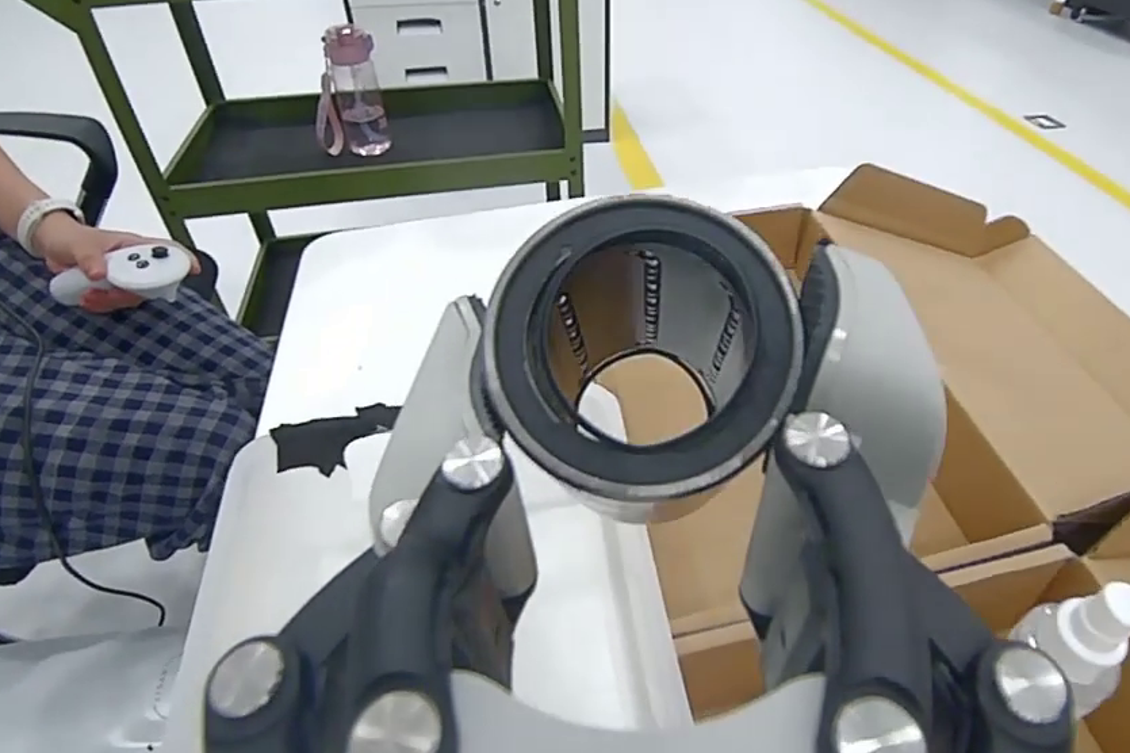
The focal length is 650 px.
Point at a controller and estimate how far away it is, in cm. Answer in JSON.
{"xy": [150, 267], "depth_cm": 59.4}
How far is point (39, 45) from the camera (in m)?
2.56
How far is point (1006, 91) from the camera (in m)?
2.62
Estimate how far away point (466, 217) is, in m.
0.66
